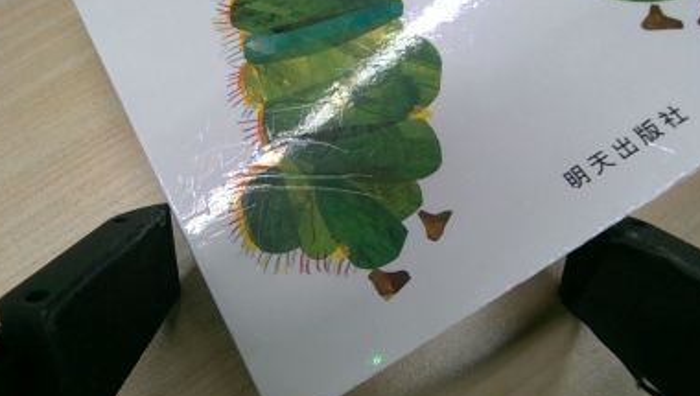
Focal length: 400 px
* **the glossy white picture book @ <498, 164> range from camera:** 7.9 cm.
